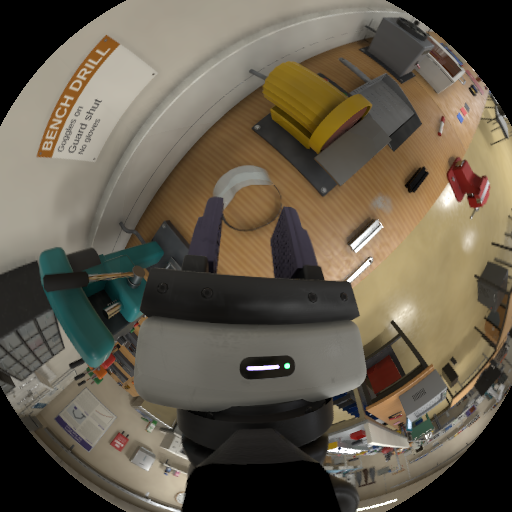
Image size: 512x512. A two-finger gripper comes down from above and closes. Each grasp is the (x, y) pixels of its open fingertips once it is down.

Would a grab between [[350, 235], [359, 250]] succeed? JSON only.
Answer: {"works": true}

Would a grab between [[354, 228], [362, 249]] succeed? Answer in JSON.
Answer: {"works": true}

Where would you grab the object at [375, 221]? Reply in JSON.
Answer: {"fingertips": [[354, 228], [374, 238]]}

